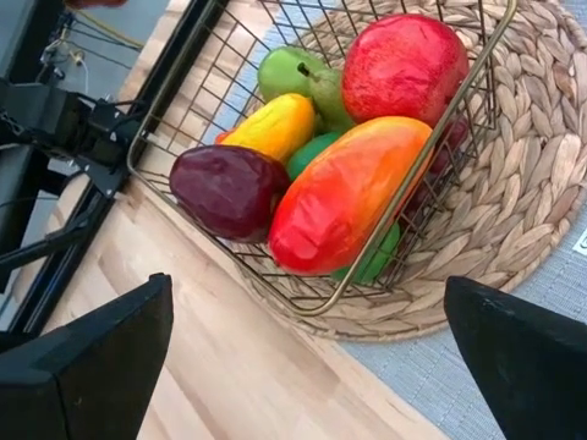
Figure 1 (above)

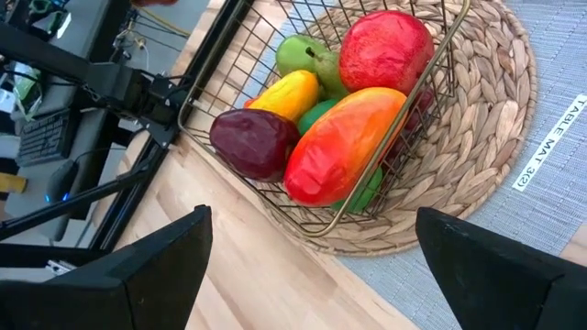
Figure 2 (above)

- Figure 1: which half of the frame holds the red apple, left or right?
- right
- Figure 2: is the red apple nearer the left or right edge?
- right
